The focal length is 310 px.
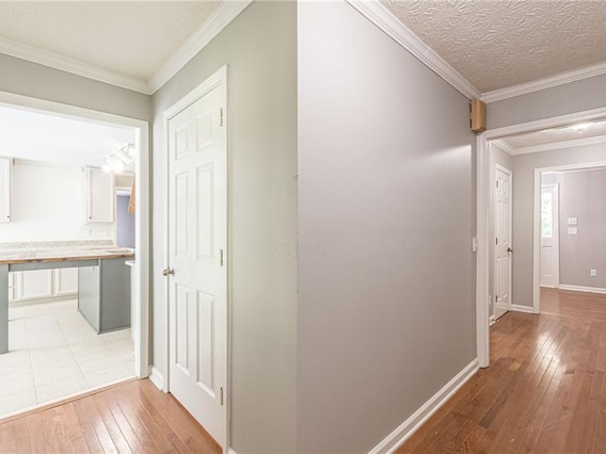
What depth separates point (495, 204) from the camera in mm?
4118

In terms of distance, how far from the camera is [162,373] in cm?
239

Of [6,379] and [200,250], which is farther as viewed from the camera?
[6,379]

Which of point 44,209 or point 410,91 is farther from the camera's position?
point 44,209

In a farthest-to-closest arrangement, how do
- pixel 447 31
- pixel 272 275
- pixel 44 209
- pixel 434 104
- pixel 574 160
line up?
pixel 44 209
pixel 574 160
pixel 434 104
pixel 447 31
pixel 272 275

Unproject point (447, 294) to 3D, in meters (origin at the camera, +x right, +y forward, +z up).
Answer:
(1.07, 2.27, -0.50)

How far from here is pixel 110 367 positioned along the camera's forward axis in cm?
277

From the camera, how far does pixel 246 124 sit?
1544 millimetres

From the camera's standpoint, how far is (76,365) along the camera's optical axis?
2818 mm

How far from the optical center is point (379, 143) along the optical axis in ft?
5.40

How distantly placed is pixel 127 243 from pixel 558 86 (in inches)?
347

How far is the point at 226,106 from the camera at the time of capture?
1.67 meters

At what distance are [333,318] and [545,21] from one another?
202 cm

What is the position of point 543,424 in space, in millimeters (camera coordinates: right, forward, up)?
(1545, 1960, -1270)

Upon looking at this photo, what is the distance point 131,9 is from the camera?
1674mm

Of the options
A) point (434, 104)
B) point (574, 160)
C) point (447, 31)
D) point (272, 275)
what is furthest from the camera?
point (574, 160)

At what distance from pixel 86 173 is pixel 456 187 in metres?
6.08

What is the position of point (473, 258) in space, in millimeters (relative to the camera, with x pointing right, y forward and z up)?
(1492, 2679, -275)

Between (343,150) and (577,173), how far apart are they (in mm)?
6878

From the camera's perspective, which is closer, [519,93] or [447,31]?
[447,31]

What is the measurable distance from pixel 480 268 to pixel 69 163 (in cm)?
659

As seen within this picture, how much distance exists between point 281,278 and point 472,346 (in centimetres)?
219

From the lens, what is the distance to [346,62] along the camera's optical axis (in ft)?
4.78
